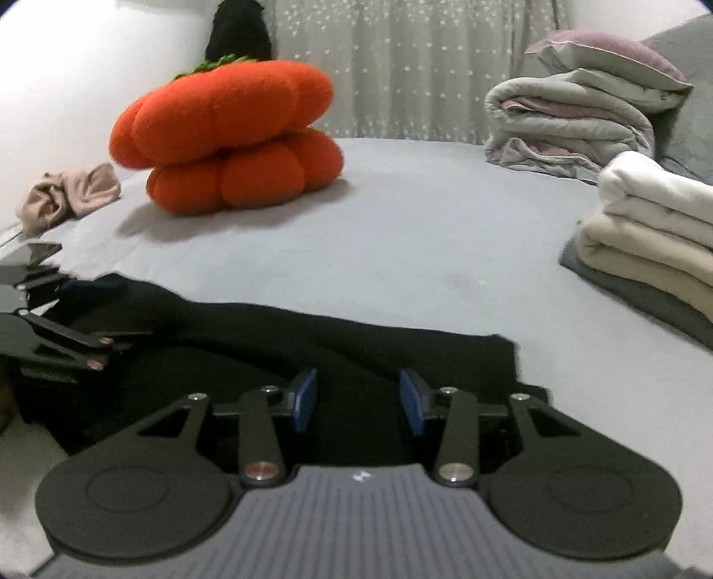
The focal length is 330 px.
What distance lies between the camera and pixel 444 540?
39 mm

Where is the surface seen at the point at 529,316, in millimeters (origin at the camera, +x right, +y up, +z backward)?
(127, -16, -227)

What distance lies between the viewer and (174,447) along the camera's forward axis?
0.188 ft

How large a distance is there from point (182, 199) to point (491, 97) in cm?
77.6

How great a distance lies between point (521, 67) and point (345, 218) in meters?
2.230

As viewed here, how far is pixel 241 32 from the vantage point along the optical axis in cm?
176.6

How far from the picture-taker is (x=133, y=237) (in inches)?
15.91

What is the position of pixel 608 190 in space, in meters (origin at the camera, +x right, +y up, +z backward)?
(0.216, 0.091, -0.219)

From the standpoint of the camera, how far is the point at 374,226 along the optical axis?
38.7cm

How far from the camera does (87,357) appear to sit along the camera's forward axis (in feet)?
0.496

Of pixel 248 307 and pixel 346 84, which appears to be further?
pixel 346 84

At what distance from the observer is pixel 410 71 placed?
6.159 ft

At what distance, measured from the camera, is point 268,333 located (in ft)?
0.565

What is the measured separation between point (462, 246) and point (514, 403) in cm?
27.2

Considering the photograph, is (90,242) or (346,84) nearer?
(90,242)

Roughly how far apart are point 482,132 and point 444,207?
6.460 feet

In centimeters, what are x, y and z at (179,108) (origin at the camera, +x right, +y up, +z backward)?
(-22.6, 23.4, -32.1)

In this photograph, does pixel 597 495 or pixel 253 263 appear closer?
pixel 597 495

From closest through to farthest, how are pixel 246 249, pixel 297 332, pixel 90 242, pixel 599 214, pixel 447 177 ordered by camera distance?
pixel 297 332 < pixel 599 214 < pixel 246 249 < pixel 90 242 < pixel 447 177

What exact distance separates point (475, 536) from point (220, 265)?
0.320 metres

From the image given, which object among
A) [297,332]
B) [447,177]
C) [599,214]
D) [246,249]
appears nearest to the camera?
[297,332]

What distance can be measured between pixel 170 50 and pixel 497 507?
8.847 ft

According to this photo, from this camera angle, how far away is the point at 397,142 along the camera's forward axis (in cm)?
120.3
